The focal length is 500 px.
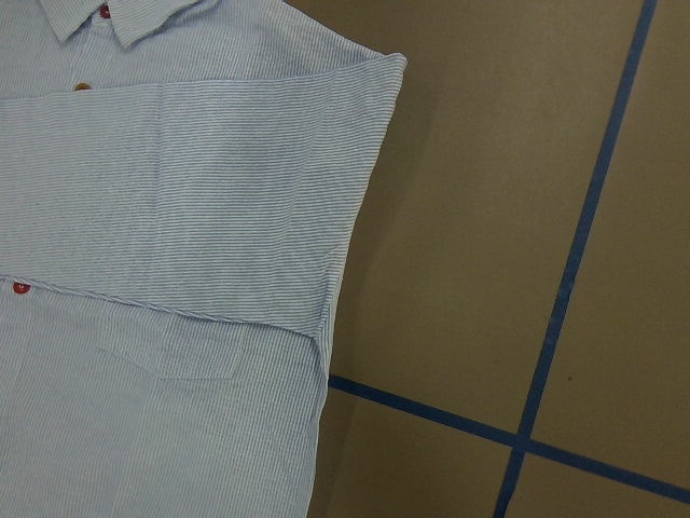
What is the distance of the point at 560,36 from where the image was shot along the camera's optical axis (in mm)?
397

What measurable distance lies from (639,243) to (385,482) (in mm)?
264

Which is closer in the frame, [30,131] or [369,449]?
[369,449]

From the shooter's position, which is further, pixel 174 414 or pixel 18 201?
pixel 18 201

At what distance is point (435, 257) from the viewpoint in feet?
1.27

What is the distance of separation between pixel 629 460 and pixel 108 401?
39.4cm

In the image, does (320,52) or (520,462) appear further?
(320,52)

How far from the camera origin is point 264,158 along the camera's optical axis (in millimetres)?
399

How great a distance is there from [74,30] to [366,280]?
32.2 cm

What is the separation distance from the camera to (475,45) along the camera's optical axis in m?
0.40

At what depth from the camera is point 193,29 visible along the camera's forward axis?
41.3cm

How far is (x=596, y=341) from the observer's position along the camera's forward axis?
0.37m

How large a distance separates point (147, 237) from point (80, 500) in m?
0.21

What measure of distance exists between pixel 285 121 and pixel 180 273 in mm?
146

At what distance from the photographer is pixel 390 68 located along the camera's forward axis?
0.38 metres

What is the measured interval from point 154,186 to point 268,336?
0.15 m

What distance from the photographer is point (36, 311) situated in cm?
39.7

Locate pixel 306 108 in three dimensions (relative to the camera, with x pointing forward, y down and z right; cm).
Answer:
(39.9, -11.9, -3.2)

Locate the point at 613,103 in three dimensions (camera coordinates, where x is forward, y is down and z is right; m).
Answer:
(0.390, -0.121, 0.209)

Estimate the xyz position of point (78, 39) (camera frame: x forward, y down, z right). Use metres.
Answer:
(0.421, -0.184, -0.227)

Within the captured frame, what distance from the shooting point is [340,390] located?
38.2cm
